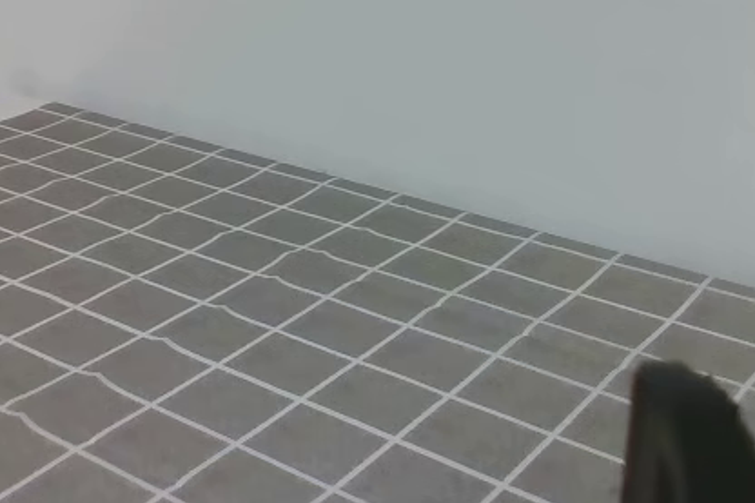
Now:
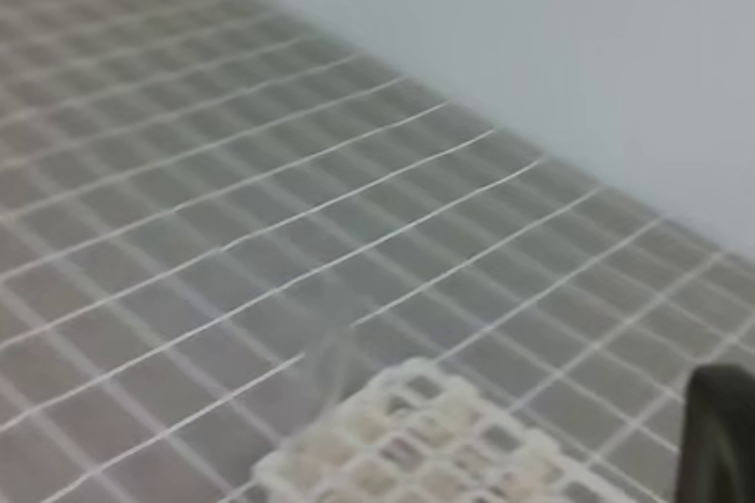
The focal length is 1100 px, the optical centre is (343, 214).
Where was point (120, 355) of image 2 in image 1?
out of view
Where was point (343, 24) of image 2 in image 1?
[363, 162]
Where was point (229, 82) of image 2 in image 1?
[226, 269]
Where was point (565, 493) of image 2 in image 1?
out of view
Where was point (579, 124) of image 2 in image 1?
[741, 220]
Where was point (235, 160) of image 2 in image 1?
[256, 382]
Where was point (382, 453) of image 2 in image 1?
out of view
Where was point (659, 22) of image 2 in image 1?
out of view
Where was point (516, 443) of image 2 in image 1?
out of view
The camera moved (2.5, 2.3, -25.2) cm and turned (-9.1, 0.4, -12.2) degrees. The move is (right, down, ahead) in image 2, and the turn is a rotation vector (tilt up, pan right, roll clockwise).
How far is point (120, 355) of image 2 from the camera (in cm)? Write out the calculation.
Match in image 1: out of view, so can't triangulate
Depth by eye ~ 54.2 cm
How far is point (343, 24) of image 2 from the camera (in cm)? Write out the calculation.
Match in image 1: (363, 162)
Lens distortion: small
Corrected for the turn = (363, 162) rotated by (9.1, -0.4, 12.2) degrees = (385, -10)
Parallax in x = 385 - 343 = 42 px
Pixels from centre = 385 - 343 = 42 px
Depth = (focal length * move right - pixels from centre * move ahead) / parallax = (1100 * 2.5 - 42 * (-25.2)) / 42 = (2750 - (-1058.4)) / 42 = 3808.4 / 42 = 90.7 cm
